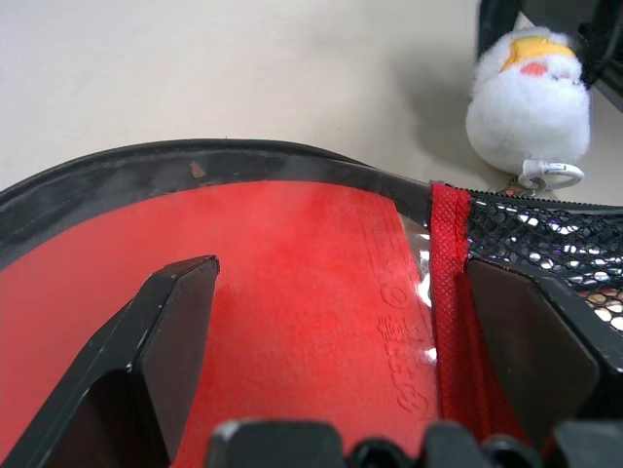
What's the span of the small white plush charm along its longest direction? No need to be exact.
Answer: ~63 mm
